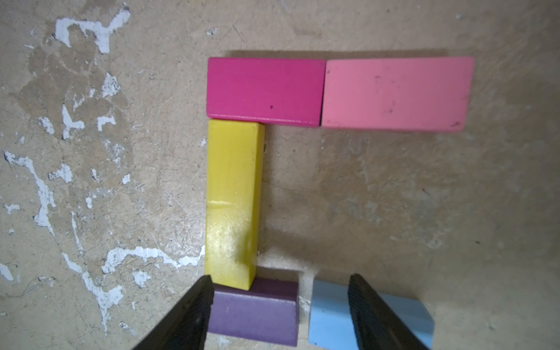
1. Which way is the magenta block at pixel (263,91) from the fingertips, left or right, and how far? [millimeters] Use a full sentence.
The left/right gap between the gripper fingers and the magenta block at pixel (263,91) measures 8 millimeters left.
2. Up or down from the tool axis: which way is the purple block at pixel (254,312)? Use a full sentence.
To aim directly at the purple block at pixel (254,312), the end effector must shift, in its own frame, down.
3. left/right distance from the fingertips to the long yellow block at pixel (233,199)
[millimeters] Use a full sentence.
Measured sideways from the fingers, the position of the long yellow block at pixel (233,199) is 26 millimeters left.
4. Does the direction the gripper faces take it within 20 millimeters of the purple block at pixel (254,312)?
nope
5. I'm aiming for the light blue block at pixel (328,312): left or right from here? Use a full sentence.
For alignment with the light blue block at pixel (328,312), the direction of travel is right.
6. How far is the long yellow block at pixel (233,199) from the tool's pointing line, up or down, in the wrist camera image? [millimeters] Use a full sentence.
Viewed through the wrist-mounted camera, the long yellow block at pixel (233,199) is displaced vertically from the gripper's boresight by 27 millimeters up.
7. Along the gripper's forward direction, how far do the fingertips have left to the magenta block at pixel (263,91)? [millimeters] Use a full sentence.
Looking down the gripper's axis, the fingertips are behind the magenta block at pixel (263,91) by 42 millimeters.
